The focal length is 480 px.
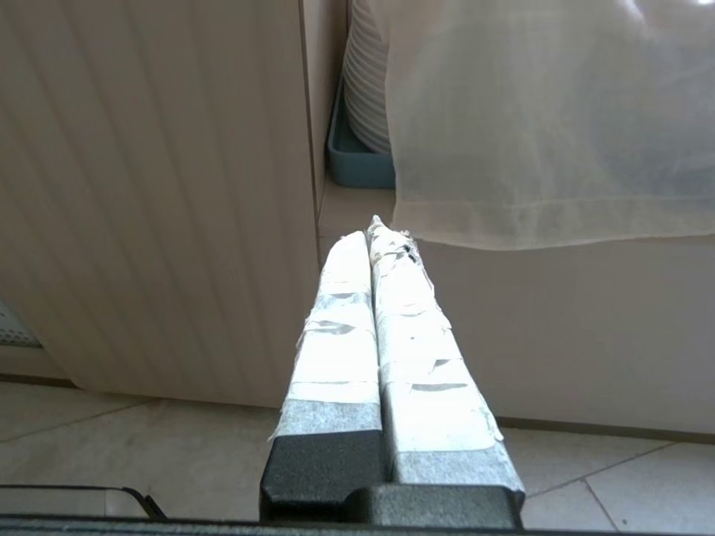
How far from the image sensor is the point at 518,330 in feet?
1.78

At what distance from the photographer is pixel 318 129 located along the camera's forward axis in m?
0.40

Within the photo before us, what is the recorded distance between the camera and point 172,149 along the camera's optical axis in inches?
15.08

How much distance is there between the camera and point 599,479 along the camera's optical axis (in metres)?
0.69

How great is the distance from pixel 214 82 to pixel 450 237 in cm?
23.5

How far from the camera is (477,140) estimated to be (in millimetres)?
414

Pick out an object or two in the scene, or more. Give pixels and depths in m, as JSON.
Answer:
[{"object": "closed fluted door", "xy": [97, 194], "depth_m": 0.427}]

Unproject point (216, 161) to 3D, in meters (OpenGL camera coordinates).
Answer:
(-0.117, 0.087, -0.389)

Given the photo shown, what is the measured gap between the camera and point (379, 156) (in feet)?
1.50

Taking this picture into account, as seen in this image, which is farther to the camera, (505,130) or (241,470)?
(241,470)

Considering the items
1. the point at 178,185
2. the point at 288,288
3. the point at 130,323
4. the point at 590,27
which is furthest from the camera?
the point at 130,323

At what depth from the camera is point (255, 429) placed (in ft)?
2.38

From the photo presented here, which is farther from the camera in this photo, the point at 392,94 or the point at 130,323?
the point at 130,323

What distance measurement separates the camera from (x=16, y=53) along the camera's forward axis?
0.33m

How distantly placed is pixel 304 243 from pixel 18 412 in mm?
639

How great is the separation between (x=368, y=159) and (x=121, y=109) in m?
0.22

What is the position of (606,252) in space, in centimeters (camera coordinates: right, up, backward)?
(22.6, 1.4, -44.8)

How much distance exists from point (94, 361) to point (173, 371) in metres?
0.12
